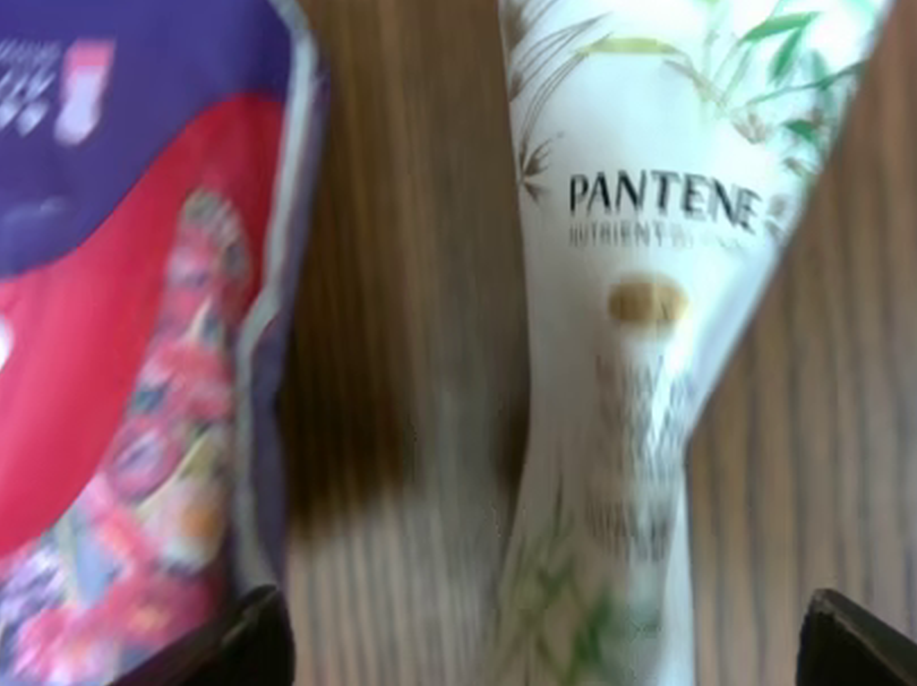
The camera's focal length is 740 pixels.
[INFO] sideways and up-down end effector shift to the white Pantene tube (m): 0.03 right, 0.07 up
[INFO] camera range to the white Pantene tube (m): 0.14
